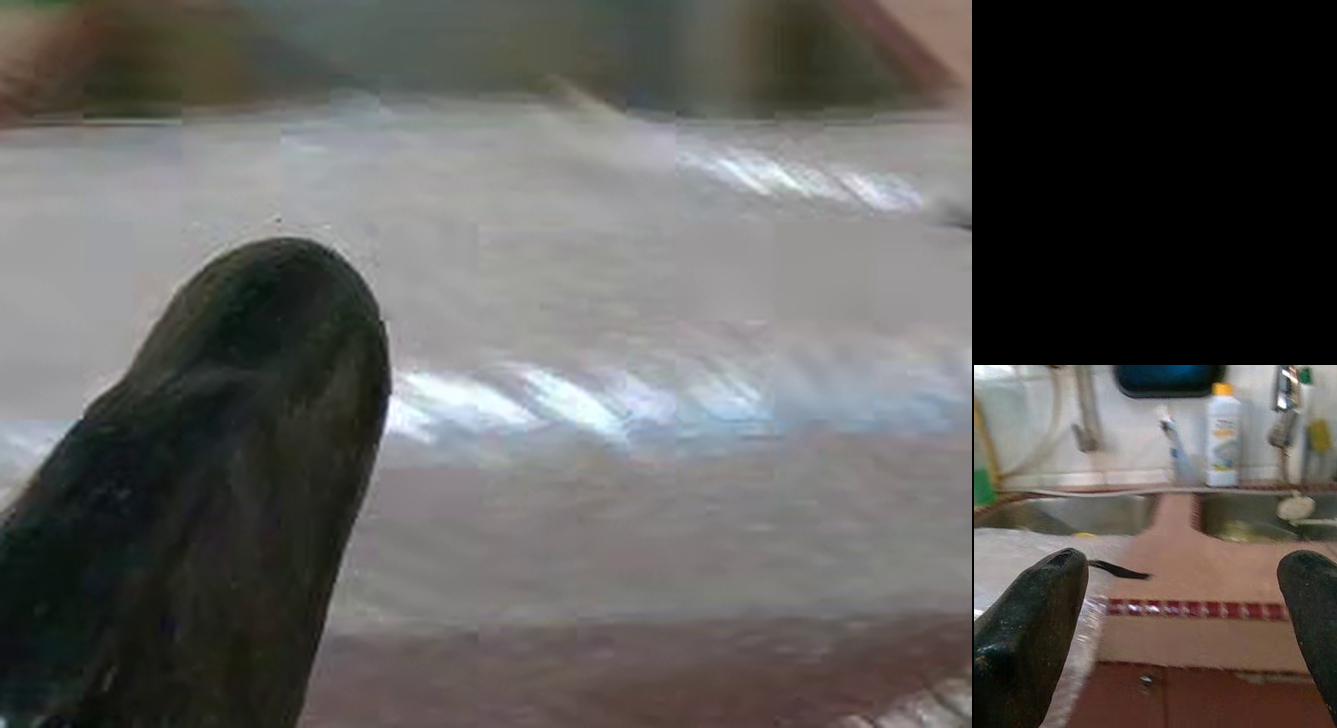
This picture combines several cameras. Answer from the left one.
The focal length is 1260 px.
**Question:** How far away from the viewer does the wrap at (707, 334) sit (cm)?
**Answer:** 32.6

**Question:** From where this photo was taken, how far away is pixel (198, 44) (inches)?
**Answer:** 29.4

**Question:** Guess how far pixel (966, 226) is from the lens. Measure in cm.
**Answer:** 36.6

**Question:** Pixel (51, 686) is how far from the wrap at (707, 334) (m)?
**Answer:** 0.277

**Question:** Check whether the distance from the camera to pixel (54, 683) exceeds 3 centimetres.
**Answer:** yes

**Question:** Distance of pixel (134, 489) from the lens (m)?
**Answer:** 0.072

